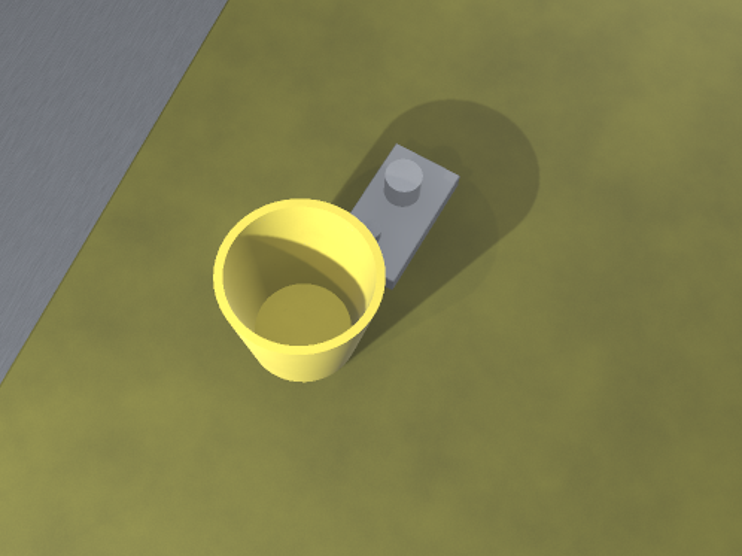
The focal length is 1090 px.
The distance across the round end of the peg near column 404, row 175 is 2 cm.
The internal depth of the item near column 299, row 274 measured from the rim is 7 cm.
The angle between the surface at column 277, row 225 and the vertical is 9°.
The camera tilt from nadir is 25°.
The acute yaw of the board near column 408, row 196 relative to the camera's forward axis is 26°.
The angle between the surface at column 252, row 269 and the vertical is 9°.
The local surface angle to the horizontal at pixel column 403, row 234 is 0°.
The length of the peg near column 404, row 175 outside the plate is 2 cm.
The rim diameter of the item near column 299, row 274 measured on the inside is 7 cm.
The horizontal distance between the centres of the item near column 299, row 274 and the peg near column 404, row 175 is 10 cm.
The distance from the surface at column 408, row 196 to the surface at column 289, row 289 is 8 cm.
